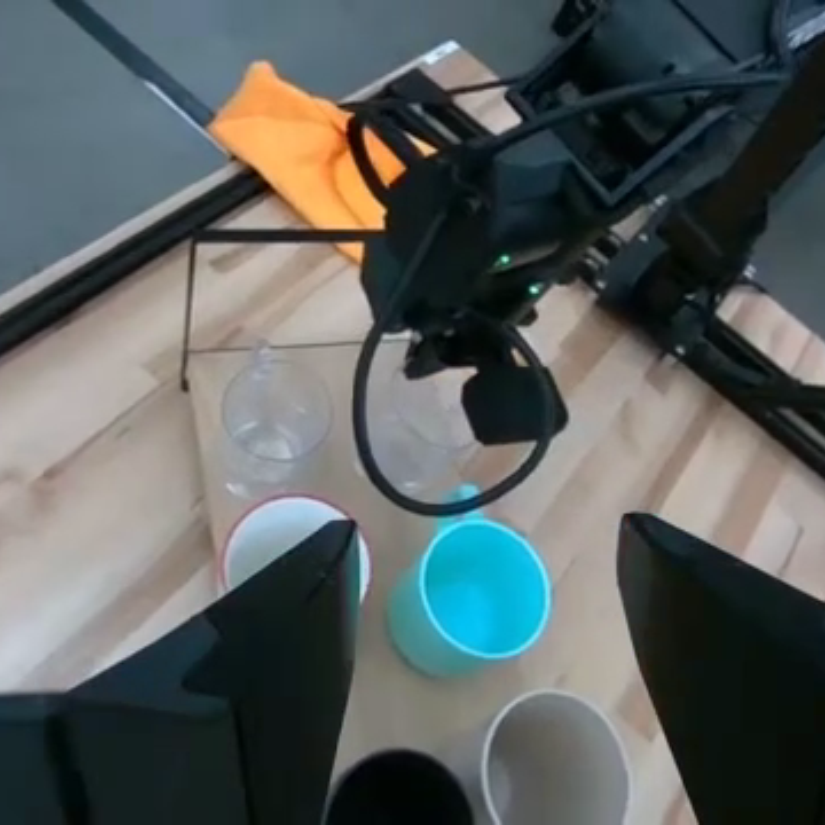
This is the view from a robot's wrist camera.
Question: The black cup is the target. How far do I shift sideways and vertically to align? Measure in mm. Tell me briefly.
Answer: Approximately 21 mm to the left and 244 mm down.

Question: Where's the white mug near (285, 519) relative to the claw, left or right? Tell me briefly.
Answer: I'd say left.

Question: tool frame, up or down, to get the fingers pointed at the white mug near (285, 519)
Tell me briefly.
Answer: Shift down.

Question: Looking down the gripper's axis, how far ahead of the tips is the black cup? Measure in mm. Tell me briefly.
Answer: Looks like 188 mm.

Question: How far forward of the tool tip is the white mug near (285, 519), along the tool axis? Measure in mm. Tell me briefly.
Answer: The white mug near (285, 519) is 282 mm ahead.

